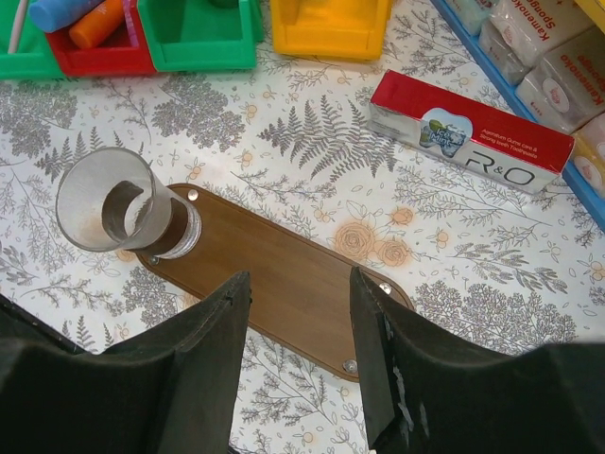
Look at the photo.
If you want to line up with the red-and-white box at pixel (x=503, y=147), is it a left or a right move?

Right.

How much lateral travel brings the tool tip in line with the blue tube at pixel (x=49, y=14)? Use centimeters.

Left: 26.6 cm.

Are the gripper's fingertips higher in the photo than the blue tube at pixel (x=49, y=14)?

No.

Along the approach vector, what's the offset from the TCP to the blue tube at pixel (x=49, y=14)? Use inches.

13.4 in.

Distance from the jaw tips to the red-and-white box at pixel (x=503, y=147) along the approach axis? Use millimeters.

194 mm.

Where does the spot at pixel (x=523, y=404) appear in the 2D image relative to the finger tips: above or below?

Below.

